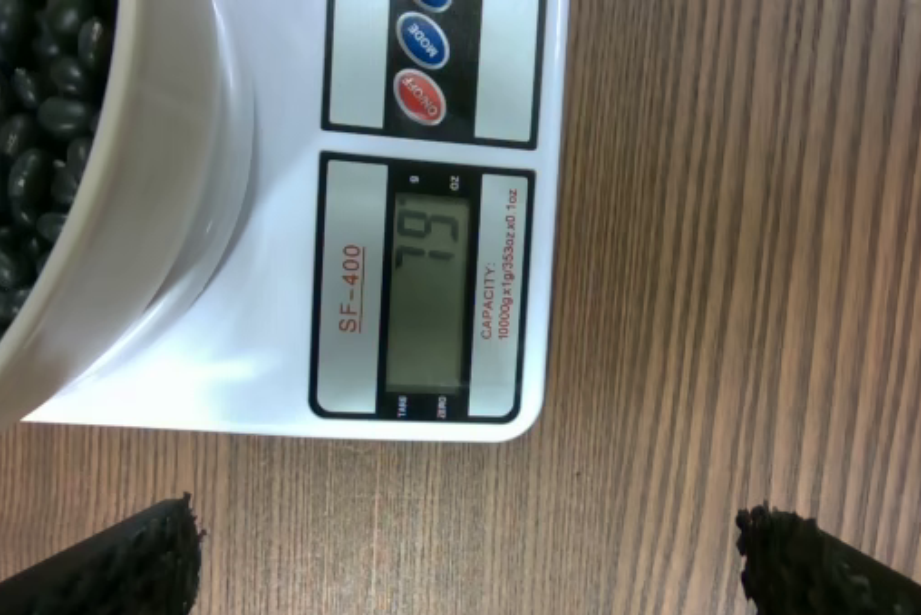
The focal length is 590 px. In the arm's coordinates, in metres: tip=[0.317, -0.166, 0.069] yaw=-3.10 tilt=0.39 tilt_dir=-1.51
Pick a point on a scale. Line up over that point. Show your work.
Scale: pixel (361, 332)
Going straight down, the gripper lands at: (485, 437)
Offset right in the picture ≈ -0.032 m
Offset up in the picture ≈ 0.027 m
Picture right, in the arm's axes = (cos(yaw), sin(yaw)) = (cos(-3.10), sin(-3.10)) = (-0.999, -0.042)
Picture up, in the arm's axes = (-sin(yaw), cos(yaw)) = (0.042, -0.999)
Move = offset right × picture right + offset up × picture up = -0.032 × (-0.999, -0.042) + 0.027 × (0.042, -0.999) = (0.033, -0.026) m
New position = tip + move = (0.317, -0.166) + (0.033, -0.026) = (0.350, -0.192) m
Length of the move = √(0.033² + (-0.026)²) = 0.042 m
Already lined up (within 0.02 m)? 0.042 ≥ 0.02, so no
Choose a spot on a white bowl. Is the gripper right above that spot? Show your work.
White bowl: pixel (131, 225)
Going straight down, the gripper lands at: (485, 437)
Offset right in the picture ≈ -0.048 m
Offset up in the picture ≈ 0.048 m
Picture right, in the arm's axes = (cos(yaw), sin(yaw)) = (cos(-3.10), sin(-3.10)) = (-0.999, -0.042)
Picture up, in the arm's axes = (-sin(yaw), cos(yaw)) = (0.042, -0.999)
Move = offset right × picture right + offset up × picture up = -0.048 × (-0.999, -0.042) + 0.048 × (0.042, -0.999) = (0.050, -0.046) m
New position = tip + move = (0.317, -0.166) + (0.050, -0.046) = (0.367, -0.212) m
Length of the move = √(0.050² + (-0.046)²) = 0.068 m
Lined up (within 0.02 m)? 0.068 ≥ 0.02, so no
